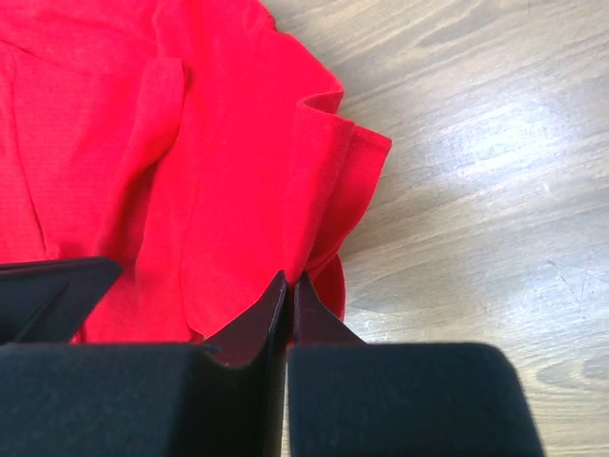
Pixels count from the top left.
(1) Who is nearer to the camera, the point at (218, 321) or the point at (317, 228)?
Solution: the point at (317, 228)
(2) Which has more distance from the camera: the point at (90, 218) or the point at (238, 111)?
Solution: the point at (90, 218)
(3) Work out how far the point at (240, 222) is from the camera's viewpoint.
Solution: 243 mm
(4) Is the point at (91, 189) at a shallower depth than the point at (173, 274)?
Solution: no
